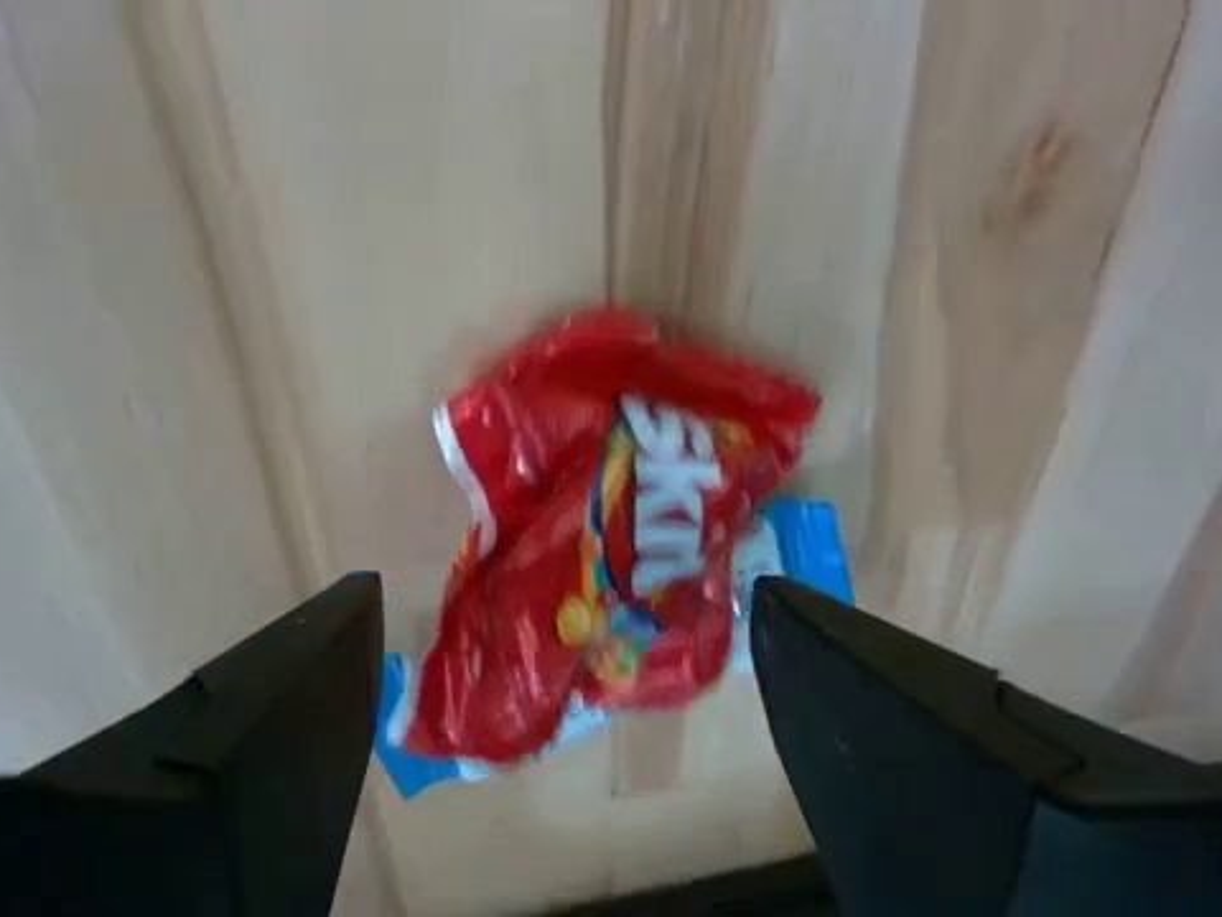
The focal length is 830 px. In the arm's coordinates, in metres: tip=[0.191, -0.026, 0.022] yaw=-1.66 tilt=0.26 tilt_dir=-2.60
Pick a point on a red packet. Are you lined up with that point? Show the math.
Red packet: pixel (609, 541)
Where the gripper would land: (561, 577)
Gap right in the picture: about 0.007 m
Gap up in the picture: about 0.004 m
Picture right, in the arm's axes = (cos(yaw), sin(yaw)) = (cos(-1.66), sin(-1.66)) = (-0.089, -0.996)
Picture up, in the arm's axes = (-sin(yaw), cos(yaw)) = (0.996, -0.089)
Move = gap right * picture right + gap up * picture up = 0.007 * (-0.089, -0.996) + 0.004 * (0.996, -0.089) = (0.003, -0.007) m
Goal = tip + move = (0.191, -0.026) + (0.003, -0.007) = (0.194, -0.033) m
Length of the move = sqrt(0.003^2 + (-0.007)^2) = 0.008 m
Lined up (within 0.02 m)? 0.008 < 0.02, so yes
